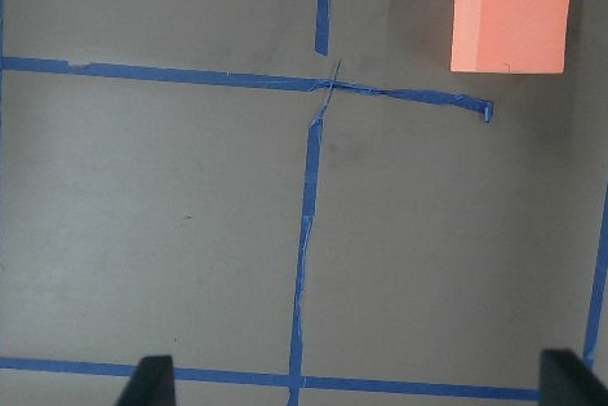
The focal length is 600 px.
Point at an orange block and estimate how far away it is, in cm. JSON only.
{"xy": [510, 22], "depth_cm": 39.5}
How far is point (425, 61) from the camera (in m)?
0.46
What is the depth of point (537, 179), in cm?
46.8
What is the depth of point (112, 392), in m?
0.48
